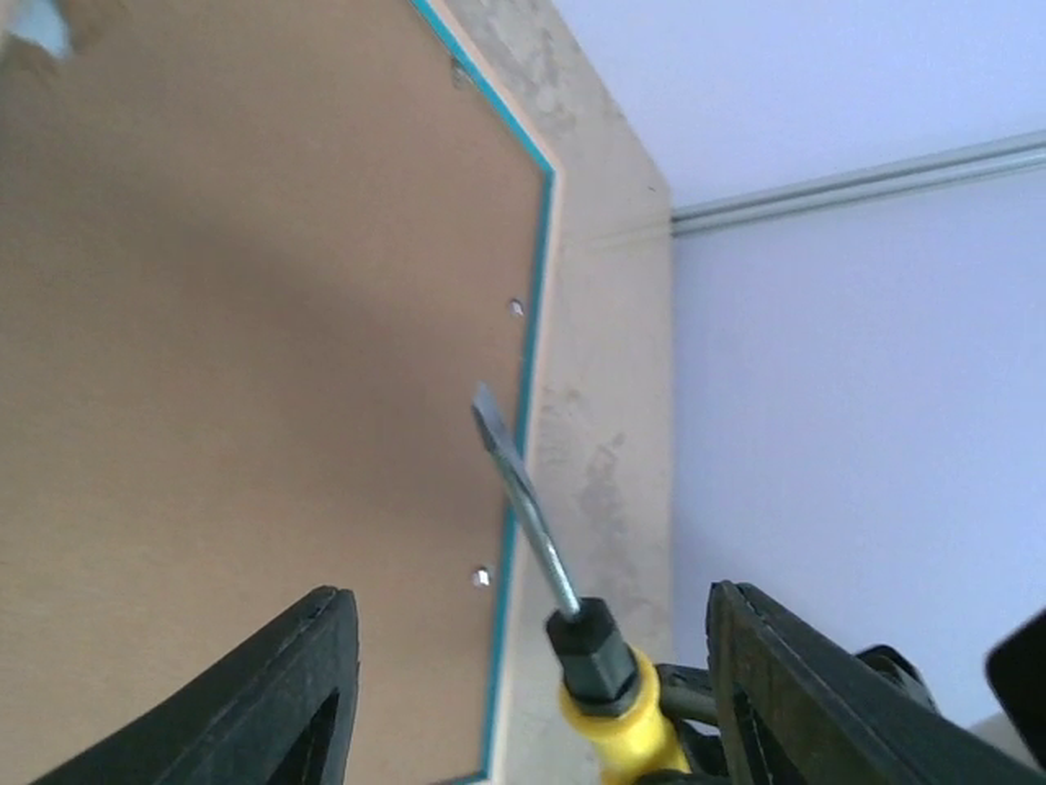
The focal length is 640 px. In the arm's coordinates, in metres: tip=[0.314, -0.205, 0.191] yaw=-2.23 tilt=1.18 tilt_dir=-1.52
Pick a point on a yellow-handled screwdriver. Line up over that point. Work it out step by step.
Yellow-handled screwdriver: at (612, 687)
Going straight down, the gripper lands at: (7, 579)
Gap right in the picture ≈ 0.024 m
Gap up in the picture ≈ -0.014 m
Picture right, in the arm's axes = (cos(yaw), sin(yaw)) = (cos(-2.23), sin(-2.23)) = (-0.612, -0.790)
Picture up, in the arm's axes = (-sin(yaw), cos(yaw)) = (0.790, -0.612)
Move = gap right × picture right + gap up × picture up = 0.024 × (-0.612, -0.790) + (-0.014) × (0.790, -0.612) = (-0.026, -0.010) m
Goal = tip + move = (0.314, -0.205) + (-0.026, -0.010) = (0.288, -0.215) m
Distance to move = √((-0.026)² + (-0.010)²) = 0.028 m
Lined up to begin with (within 0.02 m)? 0.028 ≥ 0.02, so no
